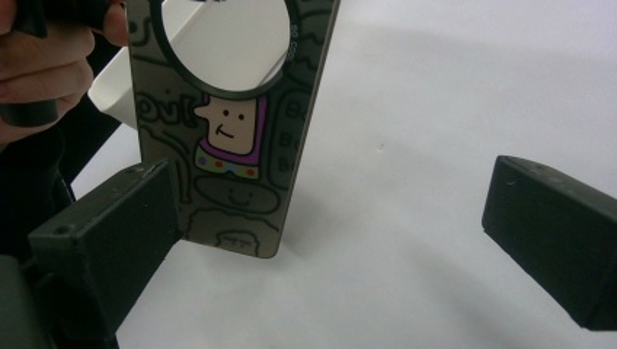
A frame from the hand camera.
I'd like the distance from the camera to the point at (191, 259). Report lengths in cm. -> 25.9 cm
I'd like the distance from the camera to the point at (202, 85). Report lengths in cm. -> 13.5 cm
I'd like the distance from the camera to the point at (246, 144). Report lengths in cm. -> 14.8 cm
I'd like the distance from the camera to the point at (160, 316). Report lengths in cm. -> 24.5 cm
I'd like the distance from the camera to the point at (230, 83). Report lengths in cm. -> 30.5 cm
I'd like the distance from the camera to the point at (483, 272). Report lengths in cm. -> 14.8 cm
